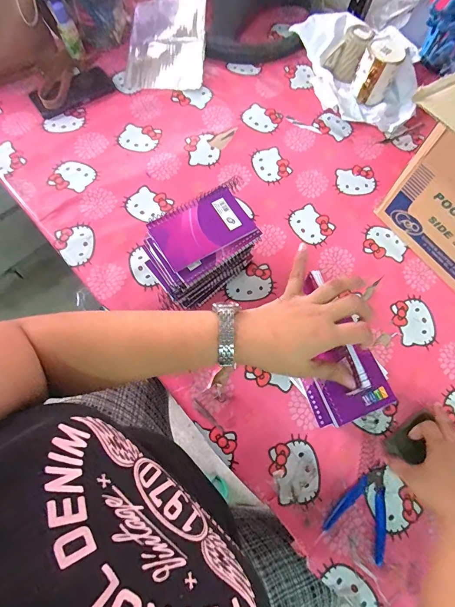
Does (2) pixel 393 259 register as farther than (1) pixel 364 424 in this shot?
Yes

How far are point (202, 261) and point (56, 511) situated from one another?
0.323 meters

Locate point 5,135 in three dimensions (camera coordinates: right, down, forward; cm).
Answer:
(-43.5, -32.9, 68.0)

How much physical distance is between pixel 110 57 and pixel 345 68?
1.746 feet

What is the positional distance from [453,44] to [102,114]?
2.126ft

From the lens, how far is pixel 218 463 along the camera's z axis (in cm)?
116.0

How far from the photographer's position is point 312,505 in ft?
1.589

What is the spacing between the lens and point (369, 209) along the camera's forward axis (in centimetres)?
66.9

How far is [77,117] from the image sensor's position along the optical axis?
70.8 cm

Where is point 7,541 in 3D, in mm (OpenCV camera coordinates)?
(-115, 124, 181)

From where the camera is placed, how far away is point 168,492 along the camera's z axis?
0.911 ft

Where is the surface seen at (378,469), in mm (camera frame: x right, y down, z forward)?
(219, 241, 502)

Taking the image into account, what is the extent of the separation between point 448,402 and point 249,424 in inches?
12.44

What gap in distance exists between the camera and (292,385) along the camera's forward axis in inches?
21.48

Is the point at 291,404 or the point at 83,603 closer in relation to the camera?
the point at 83,603

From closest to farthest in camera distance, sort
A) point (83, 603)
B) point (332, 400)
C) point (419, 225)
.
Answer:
1. point (83, 603)
2. point (332, 400)
3. point (419, 225)

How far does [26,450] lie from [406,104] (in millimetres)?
908

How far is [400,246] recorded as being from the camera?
2.119 feet

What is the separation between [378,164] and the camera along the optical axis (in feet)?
2.333

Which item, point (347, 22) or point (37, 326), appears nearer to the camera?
point (37, 326)

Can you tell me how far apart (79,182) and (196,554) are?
63.5 cm

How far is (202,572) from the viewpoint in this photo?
243 mm

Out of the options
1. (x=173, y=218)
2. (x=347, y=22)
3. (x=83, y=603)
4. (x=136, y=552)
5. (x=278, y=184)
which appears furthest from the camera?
(x=347, y=22)
